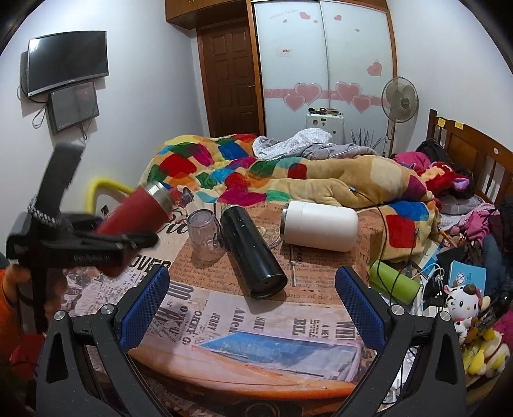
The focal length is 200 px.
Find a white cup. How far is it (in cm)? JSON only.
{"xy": [320, 229], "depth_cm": 32.4}
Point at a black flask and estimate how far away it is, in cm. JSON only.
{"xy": [253, 252], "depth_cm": 30.9}
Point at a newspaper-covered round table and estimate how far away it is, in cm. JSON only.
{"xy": [244, 324], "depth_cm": 27.0}
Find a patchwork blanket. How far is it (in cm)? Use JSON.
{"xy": [224, 170], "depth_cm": 92.5}
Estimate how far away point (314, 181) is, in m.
0.683
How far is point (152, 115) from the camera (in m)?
1.669
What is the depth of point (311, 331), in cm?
24.4
